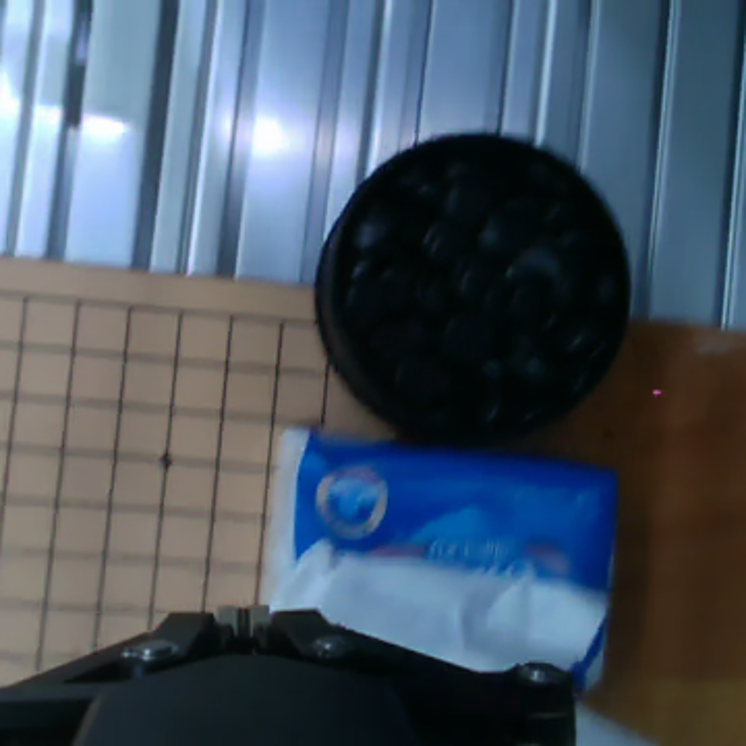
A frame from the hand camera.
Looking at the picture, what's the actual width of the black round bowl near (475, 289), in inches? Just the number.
5.3

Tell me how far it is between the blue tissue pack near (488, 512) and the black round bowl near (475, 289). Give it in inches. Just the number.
3.8

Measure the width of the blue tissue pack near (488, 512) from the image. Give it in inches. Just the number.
1.9

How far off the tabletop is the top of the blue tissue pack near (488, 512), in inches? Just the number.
1.8

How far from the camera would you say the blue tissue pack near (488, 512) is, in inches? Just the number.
15.6

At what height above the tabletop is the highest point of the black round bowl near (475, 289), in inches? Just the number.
2.0

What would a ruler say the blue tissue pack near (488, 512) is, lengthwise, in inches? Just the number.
5.5

